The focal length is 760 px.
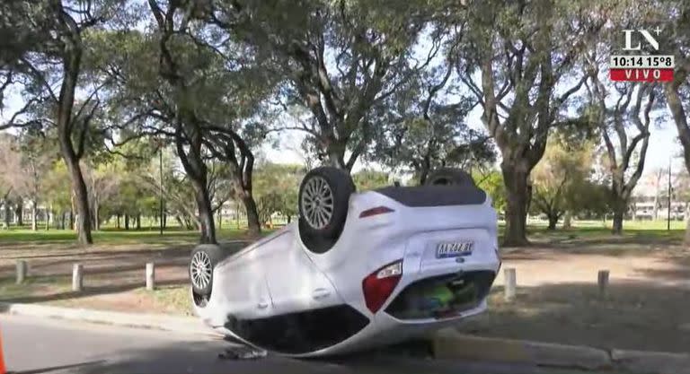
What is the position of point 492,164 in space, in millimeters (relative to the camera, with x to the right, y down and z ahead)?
(7171, -1090, 36719)

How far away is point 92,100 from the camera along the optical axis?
1281 inches

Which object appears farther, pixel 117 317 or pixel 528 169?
pixel 528 169

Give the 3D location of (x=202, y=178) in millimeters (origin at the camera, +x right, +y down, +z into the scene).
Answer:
(-5854, -369, 31109)

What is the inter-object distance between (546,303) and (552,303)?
3.0 inches

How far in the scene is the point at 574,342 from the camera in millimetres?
8172

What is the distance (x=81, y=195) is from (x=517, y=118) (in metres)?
16.4

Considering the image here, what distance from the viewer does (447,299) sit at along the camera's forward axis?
7121 millimetres

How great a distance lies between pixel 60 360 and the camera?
799 cm

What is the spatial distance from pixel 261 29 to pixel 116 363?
48.8 feet

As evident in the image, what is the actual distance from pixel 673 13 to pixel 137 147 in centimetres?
3409

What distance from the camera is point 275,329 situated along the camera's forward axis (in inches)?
307

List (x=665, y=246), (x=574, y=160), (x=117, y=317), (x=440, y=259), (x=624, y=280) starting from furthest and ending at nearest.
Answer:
1. (x=574, y=160)
2. (x=665, y=246)
3. (x=624, y=280)
4. (x=117, y=317)
5. (x=440, y=259)

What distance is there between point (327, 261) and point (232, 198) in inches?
2281

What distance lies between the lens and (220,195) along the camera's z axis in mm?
67625

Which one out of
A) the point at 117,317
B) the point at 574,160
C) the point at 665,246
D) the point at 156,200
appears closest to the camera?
the point at 117,317

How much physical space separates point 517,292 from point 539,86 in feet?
38.4

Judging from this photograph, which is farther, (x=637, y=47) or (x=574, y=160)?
(x=574, y=160)

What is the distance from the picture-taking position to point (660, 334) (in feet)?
28.1

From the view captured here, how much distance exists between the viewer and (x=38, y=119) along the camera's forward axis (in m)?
32.2

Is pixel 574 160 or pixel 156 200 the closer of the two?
pixel 574 160

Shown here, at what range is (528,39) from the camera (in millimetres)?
16906

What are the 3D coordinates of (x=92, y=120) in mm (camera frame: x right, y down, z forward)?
(-11028, -2899, 33000)
